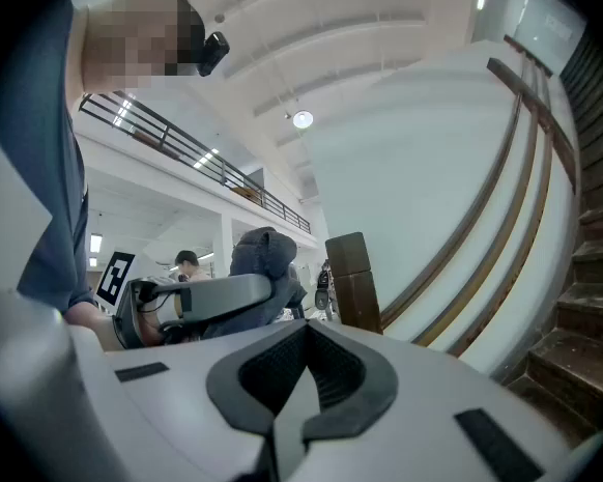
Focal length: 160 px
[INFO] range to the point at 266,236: 15.1 cm.
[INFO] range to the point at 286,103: 376.5 cm.
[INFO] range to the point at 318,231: 669.0 cm.
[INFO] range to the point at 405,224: 64.3 cm.
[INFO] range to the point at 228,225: 269.4 cm.
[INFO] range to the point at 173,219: 244.4 cm.
